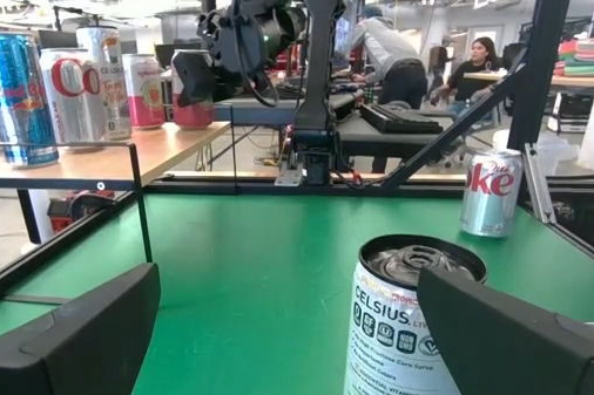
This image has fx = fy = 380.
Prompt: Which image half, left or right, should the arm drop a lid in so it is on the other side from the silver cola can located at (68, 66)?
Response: Right.

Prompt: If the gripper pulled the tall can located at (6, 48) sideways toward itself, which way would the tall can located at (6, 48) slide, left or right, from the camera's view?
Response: Right.

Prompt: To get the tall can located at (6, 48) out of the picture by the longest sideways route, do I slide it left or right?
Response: Right.

